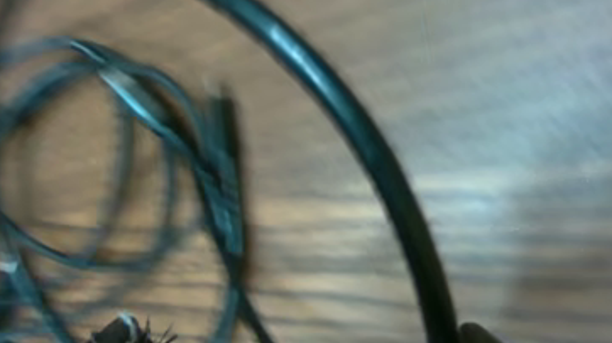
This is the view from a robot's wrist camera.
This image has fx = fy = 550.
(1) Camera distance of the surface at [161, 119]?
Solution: The surface at [161, 119] sits about 0.218 m away.
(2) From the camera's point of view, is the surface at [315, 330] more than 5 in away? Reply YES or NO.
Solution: YES
